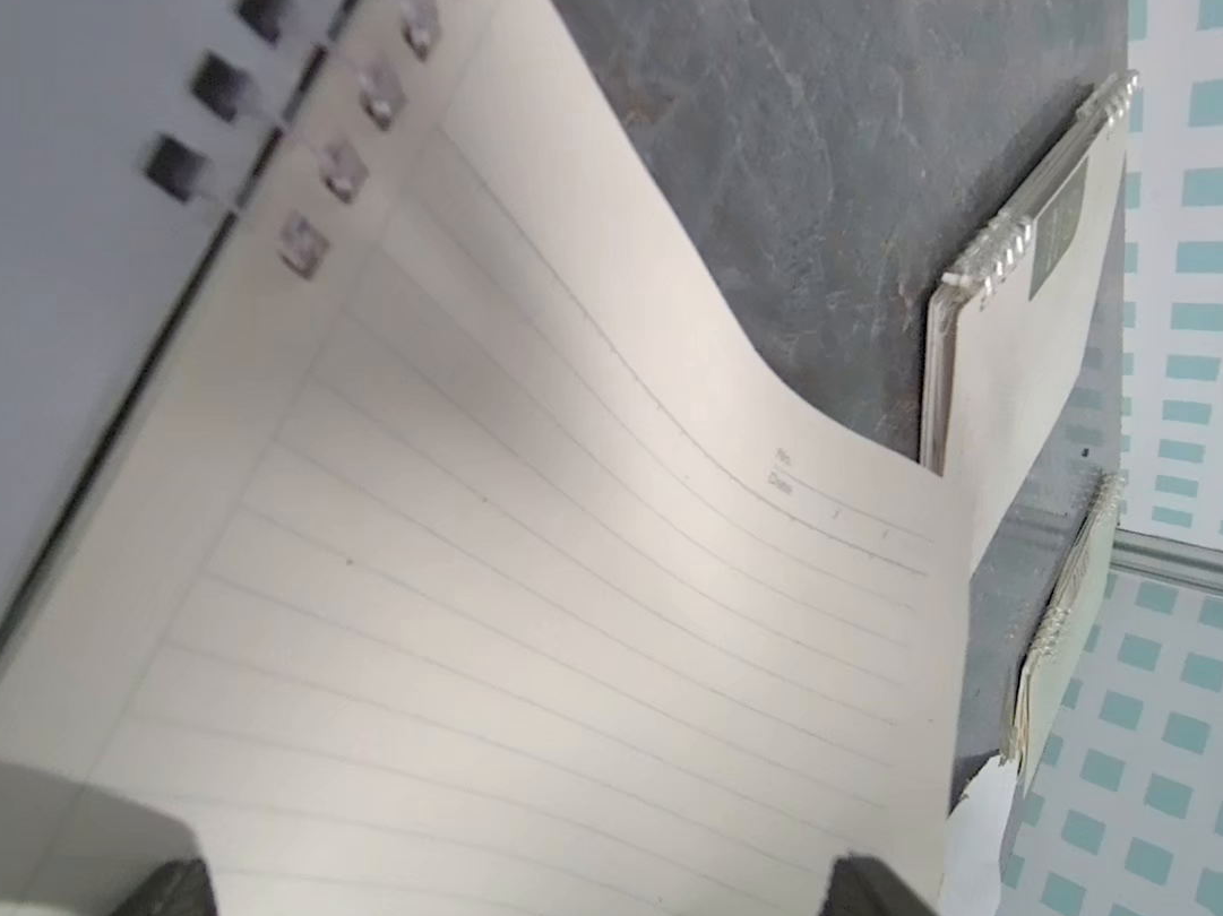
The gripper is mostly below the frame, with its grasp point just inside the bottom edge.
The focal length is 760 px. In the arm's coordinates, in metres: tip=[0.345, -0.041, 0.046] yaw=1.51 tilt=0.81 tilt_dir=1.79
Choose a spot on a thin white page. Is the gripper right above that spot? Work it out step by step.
Thin white page: pixel (494, 622)
Where the gripper would land: (354, 792)
Error right in the image ≈ 0.028 m
Error up in the image ≈ 0.018 m
Image right, in the arm's axes = (cos(yaw), sin(yaw)) = (cos(1.51), sin(1.51)) = (0.061, 0.998)
Image up, in the arm's axes = (-sin(yaw), cos(yaw)) = (-0.998, 0.061)
Move = error right * image right + error up * image up = 0.028 * (0.061, 0.998) + 0.018 * (-0.998, 0.061) = (-0.016, 0.029) m
Goal = tip + move = (0.345, -0.041) + (-0.016, 0.029) = (0.329, -0.012) m
Length of the move = sqrt((-0.016)^2 + 0.029^2) = 0.033 m
Lined up (within 0.02 m)? 0.033 >= 0.02, so no
